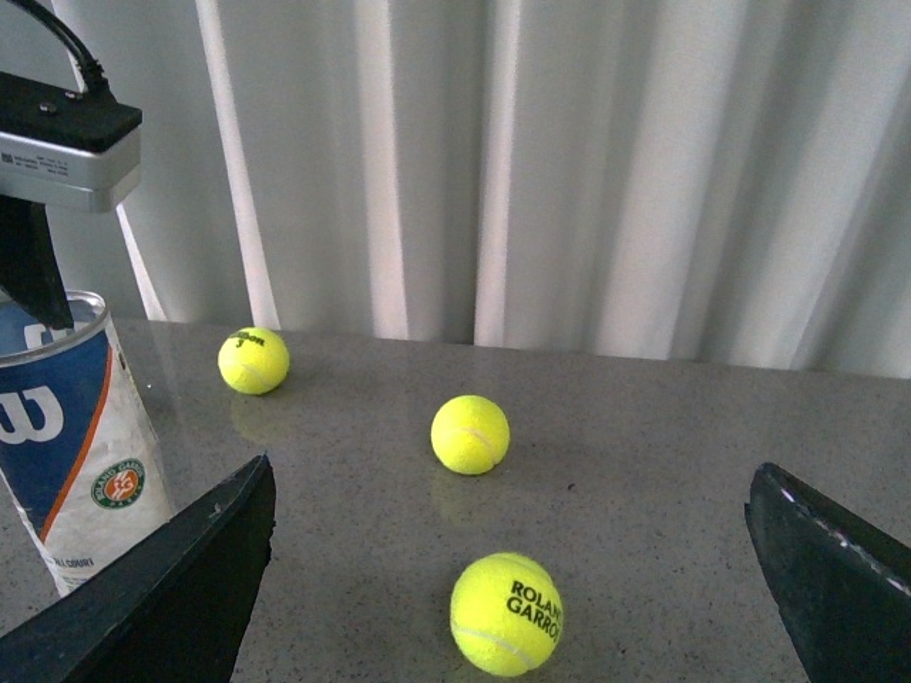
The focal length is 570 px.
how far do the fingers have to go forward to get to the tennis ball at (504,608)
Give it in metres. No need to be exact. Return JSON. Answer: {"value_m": 0.12}
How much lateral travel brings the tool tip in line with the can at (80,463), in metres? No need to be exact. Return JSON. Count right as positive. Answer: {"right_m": -0.19}
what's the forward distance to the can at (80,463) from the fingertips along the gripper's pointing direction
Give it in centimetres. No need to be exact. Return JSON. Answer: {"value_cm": 13}
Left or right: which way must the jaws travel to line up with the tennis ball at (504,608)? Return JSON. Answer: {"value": "right"}
